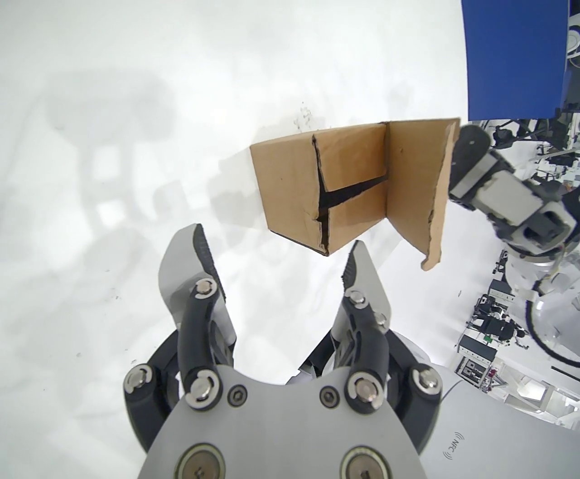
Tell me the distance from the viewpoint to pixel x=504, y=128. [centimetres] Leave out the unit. 238.5
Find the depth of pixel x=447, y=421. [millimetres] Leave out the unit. 295
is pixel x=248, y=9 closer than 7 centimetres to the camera No
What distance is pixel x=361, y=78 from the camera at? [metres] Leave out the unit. 0.233
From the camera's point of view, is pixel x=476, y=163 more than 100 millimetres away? Yes
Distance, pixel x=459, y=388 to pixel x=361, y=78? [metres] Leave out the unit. 0.485
